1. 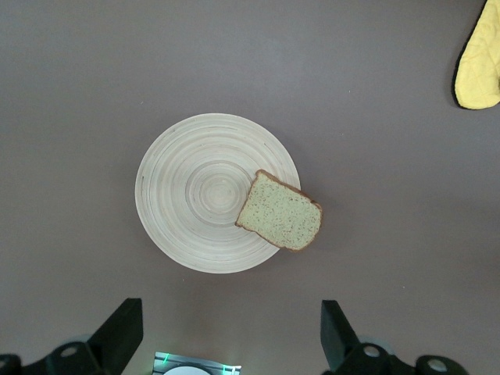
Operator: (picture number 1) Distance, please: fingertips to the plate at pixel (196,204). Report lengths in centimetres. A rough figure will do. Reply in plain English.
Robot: Something like 43 cm.
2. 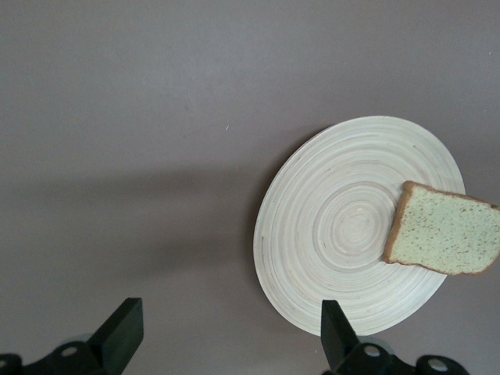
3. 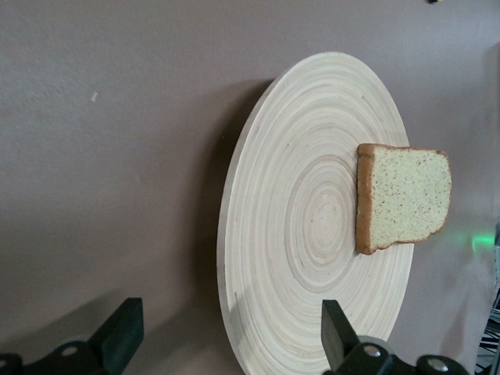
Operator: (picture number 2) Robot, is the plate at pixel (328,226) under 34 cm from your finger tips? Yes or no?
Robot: Yes
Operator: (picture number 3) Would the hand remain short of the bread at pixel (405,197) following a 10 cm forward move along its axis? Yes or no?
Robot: Yes
